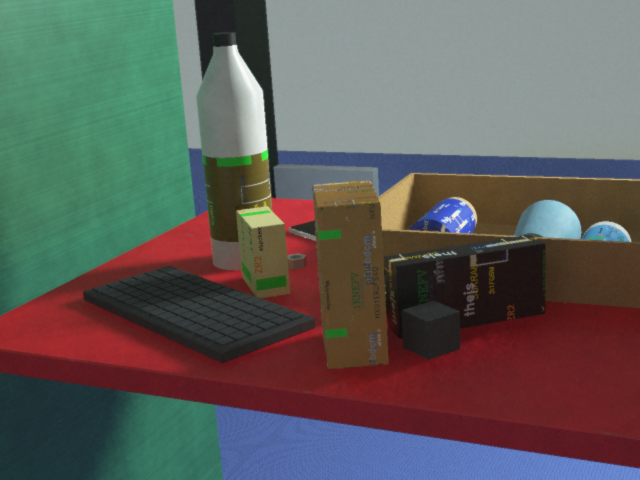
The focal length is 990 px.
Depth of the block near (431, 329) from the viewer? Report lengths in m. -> 1.00 metres
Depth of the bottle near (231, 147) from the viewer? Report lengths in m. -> 1.29 metres
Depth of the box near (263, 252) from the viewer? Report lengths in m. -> 1.20 metres
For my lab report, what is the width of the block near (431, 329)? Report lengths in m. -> 0.06 metres
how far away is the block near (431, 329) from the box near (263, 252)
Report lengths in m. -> 0.28 metres
